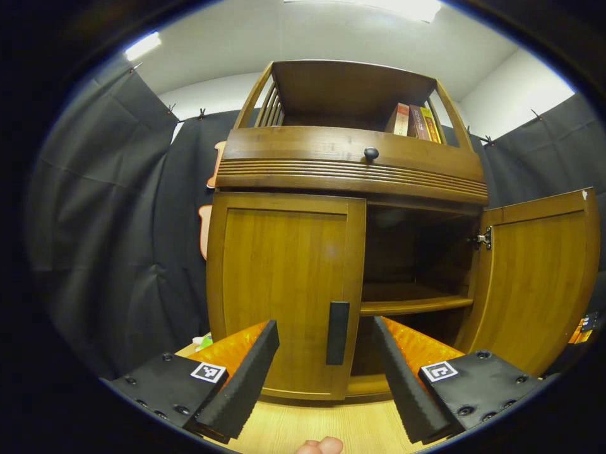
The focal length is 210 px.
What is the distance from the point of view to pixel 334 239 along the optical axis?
34.1cm

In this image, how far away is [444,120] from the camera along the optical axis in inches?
37.47

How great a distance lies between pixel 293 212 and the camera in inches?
13.73

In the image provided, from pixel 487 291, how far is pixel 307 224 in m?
0.391

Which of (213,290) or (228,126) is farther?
(228,126)

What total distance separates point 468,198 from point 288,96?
2.621ft

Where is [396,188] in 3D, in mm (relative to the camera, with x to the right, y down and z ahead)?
(167, -81, 332)

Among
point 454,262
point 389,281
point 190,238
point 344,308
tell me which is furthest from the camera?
point 190,238

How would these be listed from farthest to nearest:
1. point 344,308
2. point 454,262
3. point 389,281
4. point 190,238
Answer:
point 190,238 > point 389,281 > point 454,262 > point 344,308

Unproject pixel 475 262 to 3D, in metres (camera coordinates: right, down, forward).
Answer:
(0.374, 0.089, 0.318)

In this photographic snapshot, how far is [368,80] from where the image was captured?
1.741 feet

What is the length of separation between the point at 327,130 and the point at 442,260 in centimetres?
49.1

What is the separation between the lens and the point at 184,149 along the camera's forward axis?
3.153 feet

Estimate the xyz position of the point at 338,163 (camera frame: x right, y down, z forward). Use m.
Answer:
(0.063, -0.133, 0.349)

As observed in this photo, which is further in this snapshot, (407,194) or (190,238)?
(190,238)

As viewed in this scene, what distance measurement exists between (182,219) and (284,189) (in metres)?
0.846

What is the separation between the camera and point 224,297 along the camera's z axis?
0.341 meters

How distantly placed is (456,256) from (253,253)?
480 millimetres

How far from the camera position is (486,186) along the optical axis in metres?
0.305

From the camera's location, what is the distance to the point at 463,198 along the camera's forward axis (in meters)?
0.311

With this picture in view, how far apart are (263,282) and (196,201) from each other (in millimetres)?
809

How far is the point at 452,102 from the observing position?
390 mm

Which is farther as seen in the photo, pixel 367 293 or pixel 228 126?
pixel 228 126
